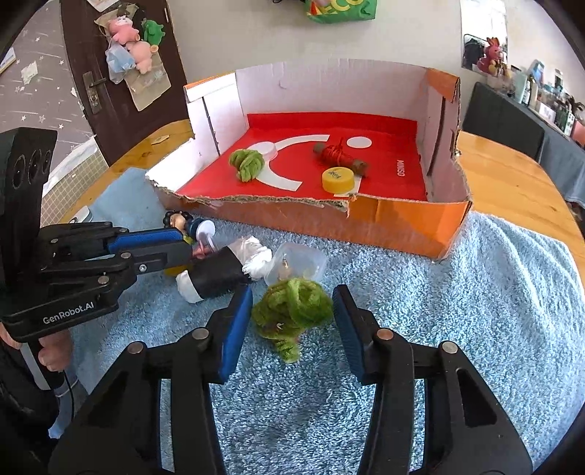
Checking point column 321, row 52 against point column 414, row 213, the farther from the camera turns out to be point column 321, row 52.
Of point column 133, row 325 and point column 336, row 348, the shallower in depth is point column 336, row 348.
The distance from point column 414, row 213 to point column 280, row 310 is 8.6 cm.
